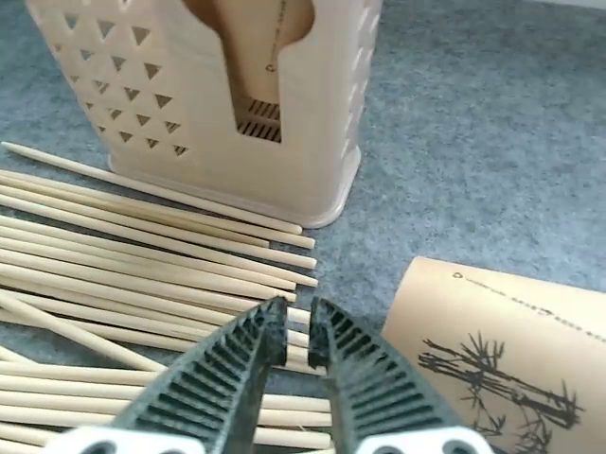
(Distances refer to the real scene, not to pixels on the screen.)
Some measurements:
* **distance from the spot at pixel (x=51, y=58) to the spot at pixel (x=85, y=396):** 26 cm
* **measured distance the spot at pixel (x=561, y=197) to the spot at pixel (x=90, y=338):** 25 cm
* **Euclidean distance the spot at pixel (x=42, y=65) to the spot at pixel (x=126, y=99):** 17 cm
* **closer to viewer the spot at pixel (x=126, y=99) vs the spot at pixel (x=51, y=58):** the spot at pixel (x=126, y=99)
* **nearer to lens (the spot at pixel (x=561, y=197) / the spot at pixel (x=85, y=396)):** the spot at pixel (x=85, y=396)
